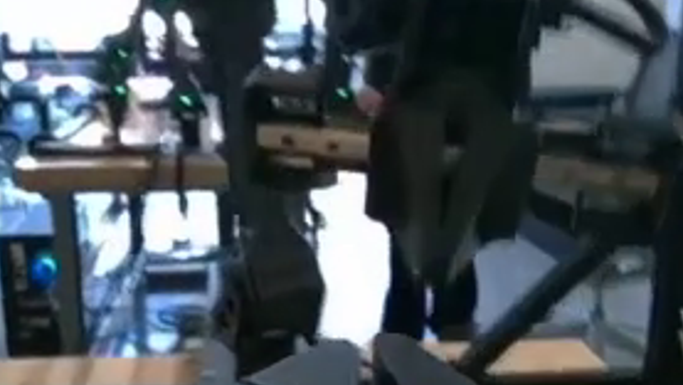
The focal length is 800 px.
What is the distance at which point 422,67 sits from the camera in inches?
13.63

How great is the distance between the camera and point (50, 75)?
389.3cm

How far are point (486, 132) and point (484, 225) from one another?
0.133ft

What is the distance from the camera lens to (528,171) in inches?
12.88

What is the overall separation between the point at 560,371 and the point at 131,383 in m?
0.42

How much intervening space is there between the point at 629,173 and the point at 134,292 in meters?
2.44

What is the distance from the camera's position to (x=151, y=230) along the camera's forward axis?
303.1cm

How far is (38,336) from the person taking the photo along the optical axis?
2.45 meters

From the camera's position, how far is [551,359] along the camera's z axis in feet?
2.73

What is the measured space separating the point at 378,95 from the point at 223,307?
15.22 inches

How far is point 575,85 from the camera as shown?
425.8 cm

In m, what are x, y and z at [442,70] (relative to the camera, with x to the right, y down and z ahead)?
(0.042, -0.051, 0.345)

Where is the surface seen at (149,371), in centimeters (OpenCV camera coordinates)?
(-19.6, 18.1, 79.0)

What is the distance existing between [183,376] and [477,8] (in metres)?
0.56

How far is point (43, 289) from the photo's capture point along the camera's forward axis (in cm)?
244.3

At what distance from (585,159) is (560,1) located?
2.61 inches

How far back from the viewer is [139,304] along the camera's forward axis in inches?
101.38

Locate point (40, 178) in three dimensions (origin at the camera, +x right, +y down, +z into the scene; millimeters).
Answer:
(-713, -32, 1844)
